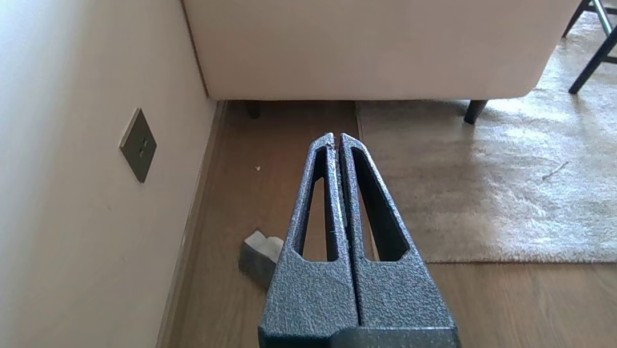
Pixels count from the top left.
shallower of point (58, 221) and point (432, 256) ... point (58, 221)
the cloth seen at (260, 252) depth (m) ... 0.816
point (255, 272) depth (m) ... 0.793
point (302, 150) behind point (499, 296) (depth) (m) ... 0.255
